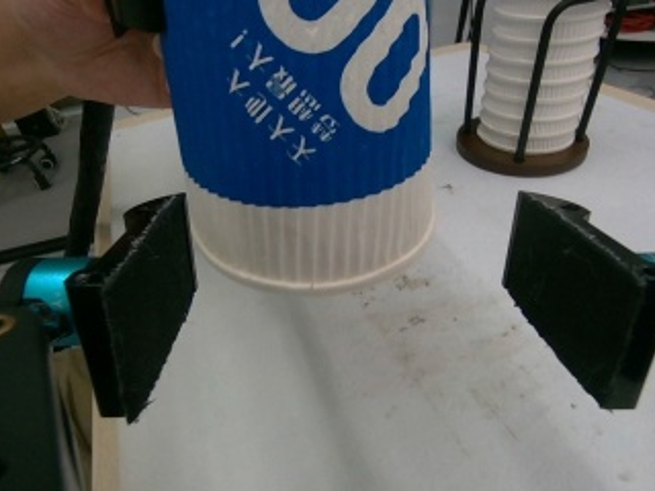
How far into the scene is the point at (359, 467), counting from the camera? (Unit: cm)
Close to 18.9 centimeters.
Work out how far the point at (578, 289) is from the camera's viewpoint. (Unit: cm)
Approximately 8.6 centimeters.
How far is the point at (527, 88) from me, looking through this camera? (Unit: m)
It's 0.334 meters away.
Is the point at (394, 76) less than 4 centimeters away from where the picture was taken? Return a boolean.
False
